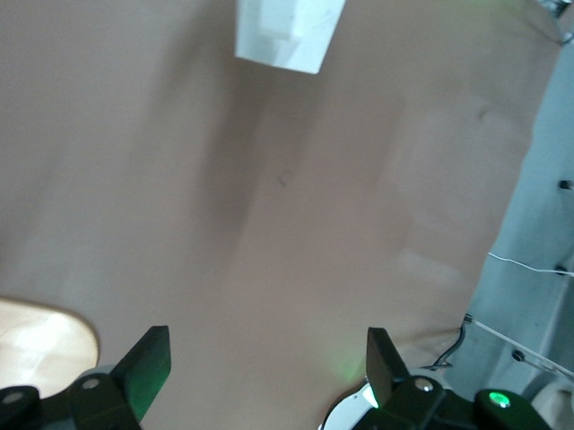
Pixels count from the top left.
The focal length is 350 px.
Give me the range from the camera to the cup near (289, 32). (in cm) 30.3
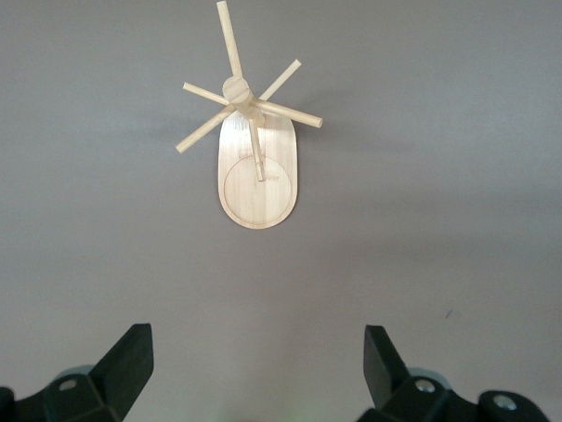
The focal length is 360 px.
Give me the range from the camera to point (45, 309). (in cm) 67.3
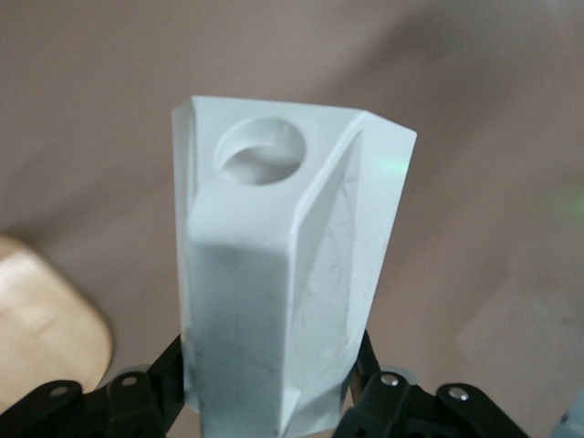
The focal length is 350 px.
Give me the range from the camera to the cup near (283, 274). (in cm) 8.2
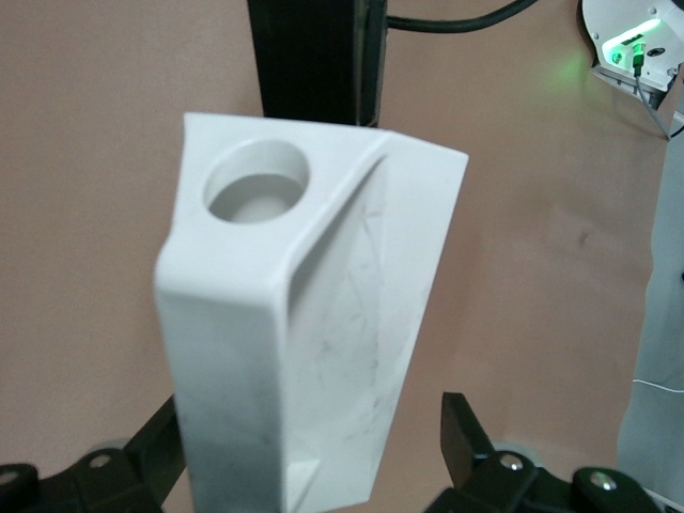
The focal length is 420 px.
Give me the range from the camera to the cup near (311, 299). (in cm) 8.7
